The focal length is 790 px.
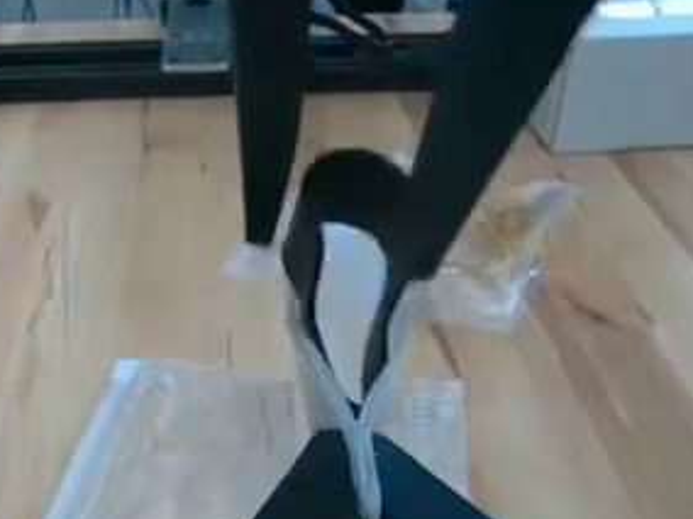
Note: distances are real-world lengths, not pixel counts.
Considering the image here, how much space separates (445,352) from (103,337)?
164mm

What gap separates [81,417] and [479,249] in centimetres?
22.7

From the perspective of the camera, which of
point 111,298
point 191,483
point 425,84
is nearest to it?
point 191,483

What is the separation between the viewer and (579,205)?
49.7 cm

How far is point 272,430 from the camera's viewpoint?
1.082 feet

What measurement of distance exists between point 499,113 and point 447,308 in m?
0.287

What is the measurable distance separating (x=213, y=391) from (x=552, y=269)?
200 mm

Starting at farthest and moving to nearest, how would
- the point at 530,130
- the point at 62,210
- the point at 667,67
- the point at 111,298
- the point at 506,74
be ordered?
1. the point at 530,130
2. the point at 667,67
3. the point at 62,210
4. the point at 111,298
5. the point at 506,74

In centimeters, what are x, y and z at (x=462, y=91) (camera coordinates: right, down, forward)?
(1.6, -2.4, 11.7)

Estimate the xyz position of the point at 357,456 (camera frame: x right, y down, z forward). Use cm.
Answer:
(0.1, 2.4, 9.3)

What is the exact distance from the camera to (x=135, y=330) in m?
0.380

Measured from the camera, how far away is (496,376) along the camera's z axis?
364 millimetres

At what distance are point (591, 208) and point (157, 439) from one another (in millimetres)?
304

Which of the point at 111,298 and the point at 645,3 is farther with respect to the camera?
the point at 645,3

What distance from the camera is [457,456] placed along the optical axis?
32.2cm

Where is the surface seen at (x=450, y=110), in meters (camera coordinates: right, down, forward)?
(0.015, -0.021, 0.117)

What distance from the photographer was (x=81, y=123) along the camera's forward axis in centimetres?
56.8

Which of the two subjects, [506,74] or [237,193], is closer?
[506,74]

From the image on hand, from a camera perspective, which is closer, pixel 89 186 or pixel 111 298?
pixel 111 298

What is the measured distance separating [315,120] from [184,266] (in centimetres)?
19.8

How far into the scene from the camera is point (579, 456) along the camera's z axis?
32.6 centimetres

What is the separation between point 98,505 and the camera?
0.956 ft

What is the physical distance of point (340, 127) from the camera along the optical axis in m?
0.572
